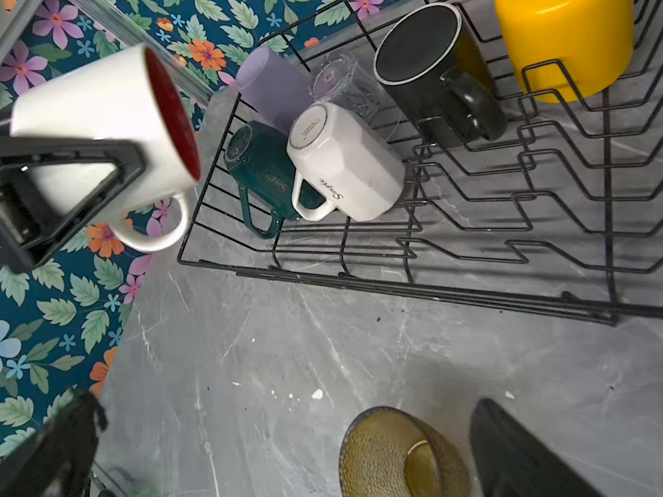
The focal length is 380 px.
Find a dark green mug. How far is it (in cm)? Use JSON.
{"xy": [258, 168], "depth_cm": 42.0}
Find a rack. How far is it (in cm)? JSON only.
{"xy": [472, 294], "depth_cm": 31.4}
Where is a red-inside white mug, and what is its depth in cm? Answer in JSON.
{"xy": [103, 121], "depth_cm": 19.4}
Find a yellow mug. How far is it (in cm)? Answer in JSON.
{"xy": [560, 8], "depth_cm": 25.5}
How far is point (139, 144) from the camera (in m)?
0.197
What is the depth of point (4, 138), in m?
0.185
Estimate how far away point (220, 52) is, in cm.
82.8
